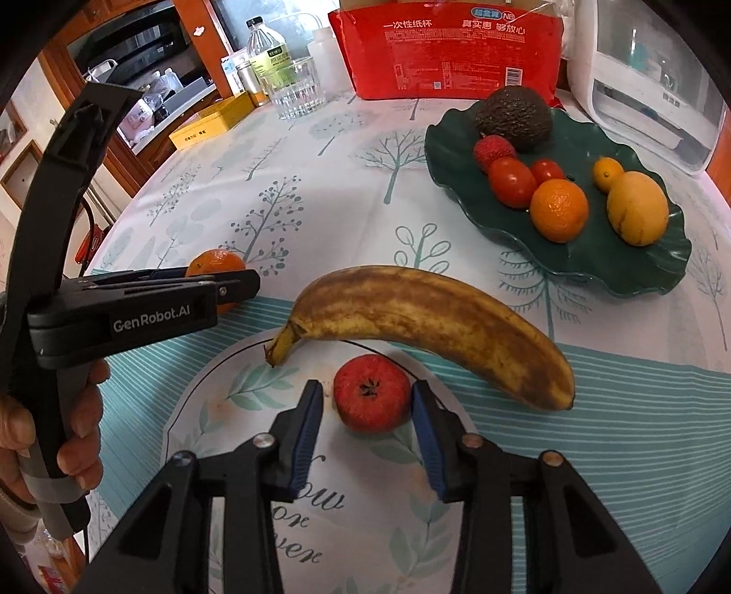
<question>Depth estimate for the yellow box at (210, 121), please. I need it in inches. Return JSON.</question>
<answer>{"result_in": 14.5}</answer>
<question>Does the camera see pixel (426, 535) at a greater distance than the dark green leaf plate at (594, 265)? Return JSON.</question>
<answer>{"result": false}</answer>
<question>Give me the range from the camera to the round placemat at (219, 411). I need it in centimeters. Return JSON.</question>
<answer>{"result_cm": 14.6}</answer>
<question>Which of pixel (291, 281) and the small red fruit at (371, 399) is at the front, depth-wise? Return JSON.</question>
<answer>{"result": "small red fruit at (371, 399)"}</answer>
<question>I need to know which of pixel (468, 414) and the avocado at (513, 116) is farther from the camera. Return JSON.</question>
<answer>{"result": "avocado at (513, 116)"}</answer>
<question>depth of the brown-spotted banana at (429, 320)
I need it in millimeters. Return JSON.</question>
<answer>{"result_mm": 112}</answer>
